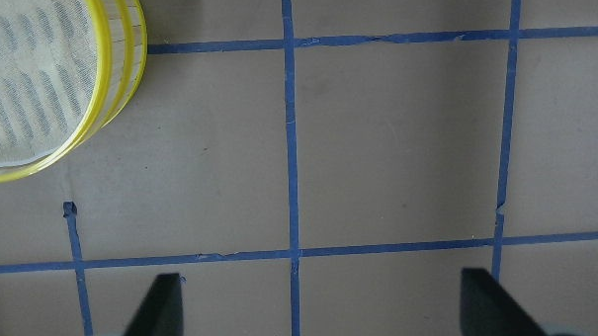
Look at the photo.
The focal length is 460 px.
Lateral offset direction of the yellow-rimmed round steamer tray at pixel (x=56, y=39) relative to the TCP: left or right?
Left
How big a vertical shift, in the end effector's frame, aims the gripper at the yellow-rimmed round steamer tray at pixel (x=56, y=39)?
Up by 9.6cm
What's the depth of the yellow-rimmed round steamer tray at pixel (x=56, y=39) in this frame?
38.1cm
